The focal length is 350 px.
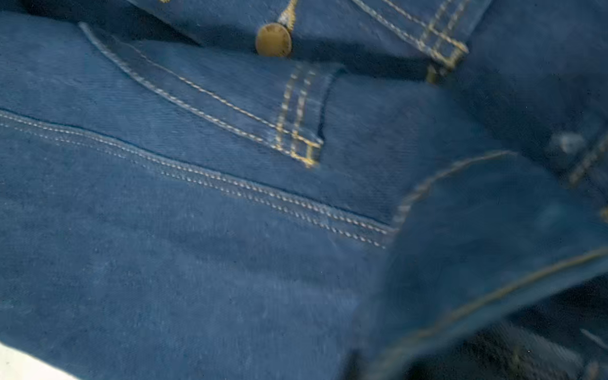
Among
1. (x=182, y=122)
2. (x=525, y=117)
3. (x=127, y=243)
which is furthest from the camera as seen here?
(x=127, y=243)

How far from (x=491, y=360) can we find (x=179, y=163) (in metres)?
0.154

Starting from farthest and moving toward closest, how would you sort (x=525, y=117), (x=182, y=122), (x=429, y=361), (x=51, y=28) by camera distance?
(x=51, y=28), (x=182, y=122), (x=429, y=361), (x=525, y=117)

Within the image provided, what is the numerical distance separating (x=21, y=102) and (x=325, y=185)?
0.534 feet

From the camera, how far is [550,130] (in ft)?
0.354

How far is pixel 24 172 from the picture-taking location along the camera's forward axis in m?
0.224

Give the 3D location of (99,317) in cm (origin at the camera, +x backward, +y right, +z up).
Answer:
(-22.5, -10.9, -6.4)

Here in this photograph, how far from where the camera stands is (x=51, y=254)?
234mm

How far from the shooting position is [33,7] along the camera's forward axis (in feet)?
0.792

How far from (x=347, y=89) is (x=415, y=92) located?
0.025 meters

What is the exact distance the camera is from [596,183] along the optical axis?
4.02 inches

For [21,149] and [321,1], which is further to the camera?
[21,149]

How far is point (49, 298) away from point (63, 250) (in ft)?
0.093

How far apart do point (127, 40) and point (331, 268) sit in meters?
0.128

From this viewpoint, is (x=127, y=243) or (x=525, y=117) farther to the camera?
(x=127, y=243)

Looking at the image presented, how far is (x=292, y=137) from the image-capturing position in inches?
5.39

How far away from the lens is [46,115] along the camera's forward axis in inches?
7.81

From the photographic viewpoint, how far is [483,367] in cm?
13.1

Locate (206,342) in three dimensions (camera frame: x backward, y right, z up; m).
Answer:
(-0.193, -0.046, -0.070)

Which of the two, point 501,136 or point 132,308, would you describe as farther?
point 132,308

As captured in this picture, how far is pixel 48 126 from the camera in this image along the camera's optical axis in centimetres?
20.2

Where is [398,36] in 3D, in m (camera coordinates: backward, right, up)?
(-0.130, 0.038, 0.057)

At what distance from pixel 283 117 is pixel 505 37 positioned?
0.088 meters
